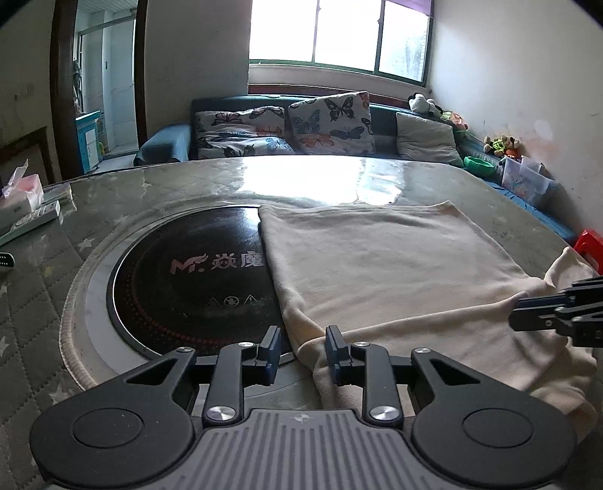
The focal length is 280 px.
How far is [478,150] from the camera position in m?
1.949

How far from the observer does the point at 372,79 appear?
236.9 centimetres

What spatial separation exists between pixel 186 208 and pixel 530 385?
40.2cm

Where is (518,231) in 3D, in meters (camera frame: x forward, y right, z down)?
(0.373, 0.366, -0.059)

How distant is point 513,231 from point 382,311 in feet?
1.125

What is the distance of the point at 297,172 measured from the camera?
1.513 feet

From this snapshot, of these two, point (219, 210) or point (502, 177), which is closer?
point (219, 210)

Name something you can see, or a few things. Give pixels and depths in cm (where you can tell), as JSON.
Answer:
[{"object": "cream garment", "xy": [396, 264], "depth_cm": 25.9}, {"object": "red stool", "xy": [590, 241]}, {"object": "black cooktop", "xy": [189, 275], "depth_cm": 23.6}, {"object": "table", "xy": [113, 196], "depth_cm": 35.9}]

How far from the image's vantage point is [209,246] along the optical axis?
0.894 ft

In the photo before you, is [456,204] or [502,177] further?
[502,177]

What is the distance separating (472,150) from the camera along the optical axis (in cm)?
201.3

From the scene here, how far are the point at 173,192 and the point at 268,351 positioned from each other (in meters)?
0.348

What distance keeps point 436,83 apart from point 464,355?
336.9cm

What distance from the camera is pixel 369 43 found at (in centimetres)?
220.3

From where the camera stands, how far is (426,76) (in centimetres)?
248.9

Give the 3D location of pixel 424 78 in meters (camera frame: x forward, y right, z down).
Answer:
(2.508, 1.412, -2.181)

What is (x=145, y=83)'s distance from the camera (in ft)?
4.730

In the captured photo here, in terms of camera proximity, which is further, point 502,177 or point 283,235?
point 502,177
